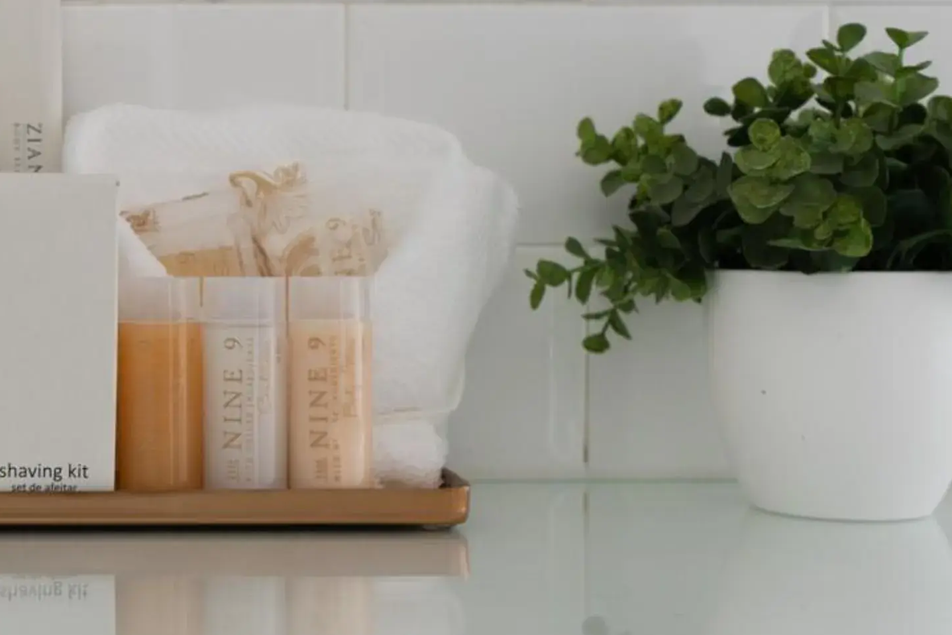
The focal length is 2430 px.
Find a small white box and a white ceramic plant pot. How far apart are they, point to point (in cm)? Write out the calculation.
Small white box: at (41, 334), depth ~ 93.0 cm
White ceramic plant pot: at (846, 388), depth ~ 97.6 cm
Difference in the image plane ~ 32.2 cm
Depth difference = 97.6 - 93.0 = 4.6 cm
Total distance = sqrt(difference in the image plane**2 + depth difference**2) = sqrt(32.2**2 + 4.6**2) = 32.5 cm
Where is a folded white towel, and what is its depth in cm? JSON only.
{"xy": [417, 217], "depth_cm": 101.1}
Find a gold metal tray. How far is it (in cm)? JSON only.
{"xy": [105, 507], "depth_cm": 94.0}
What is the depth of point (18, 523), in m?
0.94
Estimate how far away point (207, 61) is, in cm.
109.5
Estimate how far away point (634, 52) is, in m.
1.10
